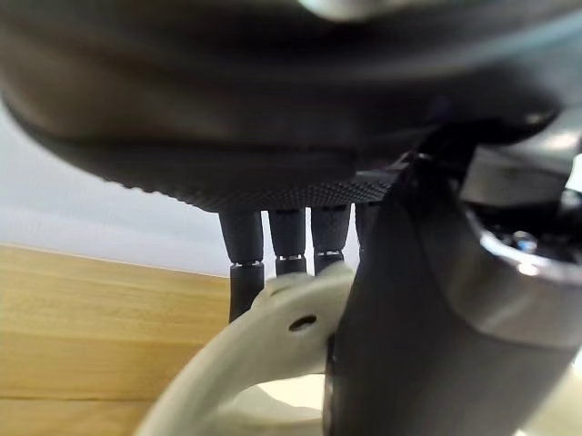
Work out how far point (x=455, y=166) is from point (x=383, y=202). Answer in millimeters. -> About 17 mm.
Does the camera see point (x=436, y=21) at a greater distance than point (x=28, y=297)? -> nope
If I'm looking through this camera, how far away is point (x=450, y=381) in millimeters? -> Maybe 54 mm.
